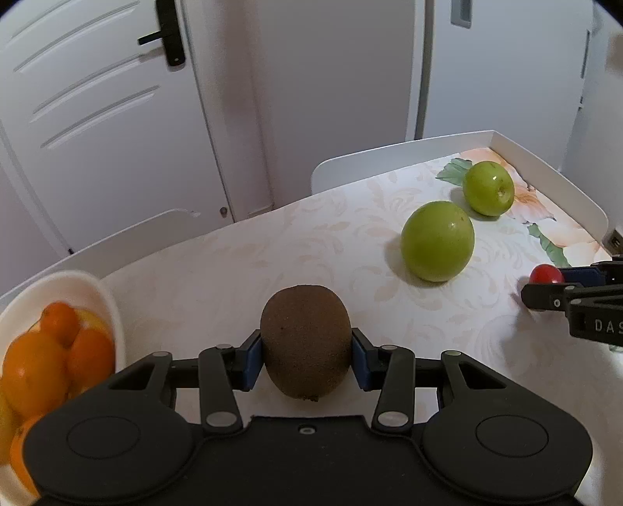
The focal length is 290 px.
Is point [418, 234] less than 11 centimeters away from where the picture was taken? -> no
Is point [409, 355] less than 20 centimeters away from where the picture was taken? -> yes
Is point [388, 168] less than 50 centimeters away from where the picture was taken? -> yes
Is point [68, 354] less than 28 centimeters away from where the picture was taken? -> yes
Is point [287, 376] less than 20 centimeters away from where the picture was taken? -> yes
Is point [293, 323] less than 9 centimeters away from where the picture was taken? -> no
